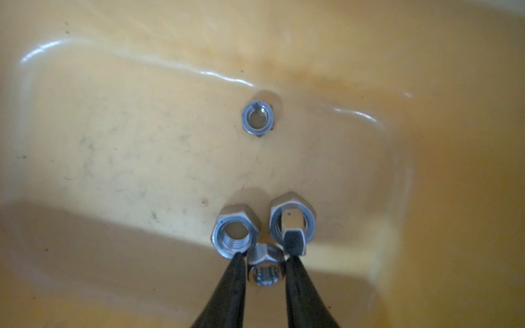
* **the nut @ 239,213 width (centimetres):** 2.3
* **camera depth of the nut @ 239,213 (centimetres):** 9.5
